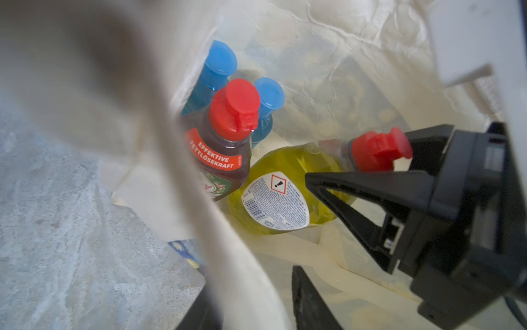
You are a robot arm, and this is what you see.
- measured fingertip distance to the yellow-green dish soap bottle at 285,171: 3.6 inches.
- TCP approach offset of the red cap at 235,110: 1.6 inches.
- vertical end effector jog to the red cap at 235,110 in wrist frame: 2.7 inches up.
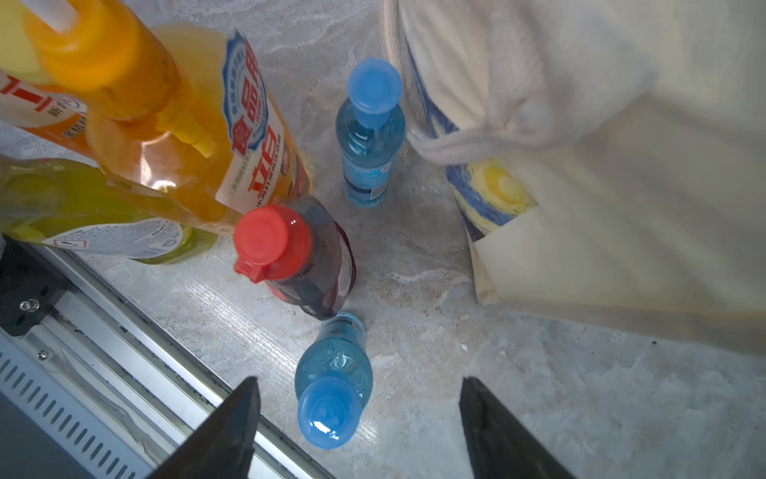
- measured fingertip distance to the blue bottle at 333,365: 2.6 inches.
